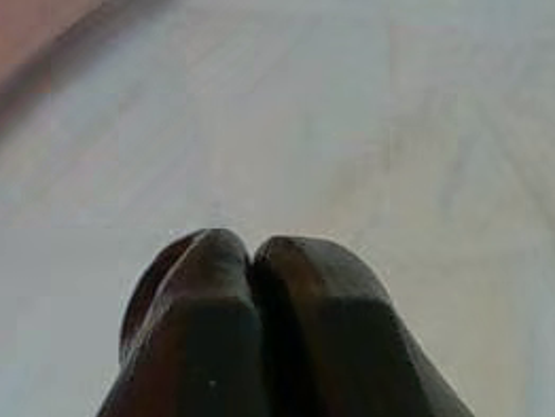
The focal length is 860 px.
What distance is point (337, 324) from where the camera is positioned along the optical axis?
2.89 inches

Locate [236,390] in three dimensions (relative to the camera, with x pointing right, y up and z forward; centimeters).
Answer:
(-0.3, -1.4, 6.5)

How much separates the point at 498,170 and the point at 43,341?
0.548 ft

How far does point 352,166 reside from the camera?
288 mm

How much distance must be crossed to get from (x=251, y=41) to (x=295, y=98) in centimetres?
2.8

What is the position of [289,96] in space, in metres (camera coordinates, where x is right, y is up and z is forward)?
(0.003, 0.038, 0.299)

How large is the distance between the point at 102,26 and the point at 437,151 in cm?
12.2

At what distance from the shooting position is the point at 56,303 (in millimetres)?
230

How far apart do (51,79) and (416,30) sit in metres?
0.145

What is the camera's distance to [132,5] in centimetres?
29.9

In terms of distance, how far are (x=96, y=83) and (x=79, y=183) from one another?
40mm

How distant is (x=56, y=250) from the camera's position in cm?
23.9

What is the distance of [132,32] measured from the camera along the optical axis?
0.960 feet

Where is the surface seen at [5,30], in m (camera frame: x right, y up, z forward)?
(-0.071, 0.046, 0.220)

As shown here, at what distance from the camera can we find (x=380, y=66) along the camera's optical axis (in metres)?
0.321

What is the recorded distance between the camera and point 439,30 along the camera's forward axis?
0.343 m

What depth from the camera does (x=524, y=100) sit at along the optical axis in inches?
13.09

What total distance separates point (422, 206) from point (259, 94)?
0.065 m
